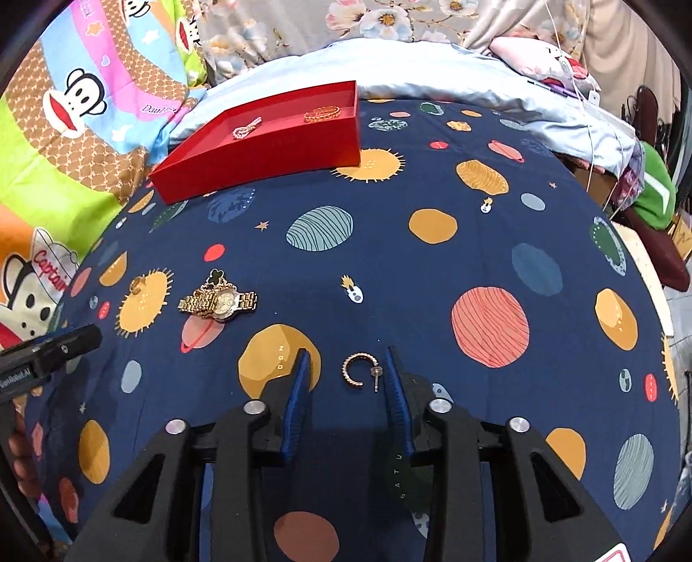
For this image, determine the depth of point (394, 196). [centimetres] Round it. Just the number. 20
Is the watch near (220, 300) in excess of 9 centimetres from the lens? yes
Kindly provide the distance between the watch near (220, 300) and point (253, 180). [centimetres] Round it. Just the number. 15
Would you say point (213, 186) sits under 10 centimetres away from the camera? no
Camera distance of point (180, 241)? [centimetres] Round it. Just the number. 21
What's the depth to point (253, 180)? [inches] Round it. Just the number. 10
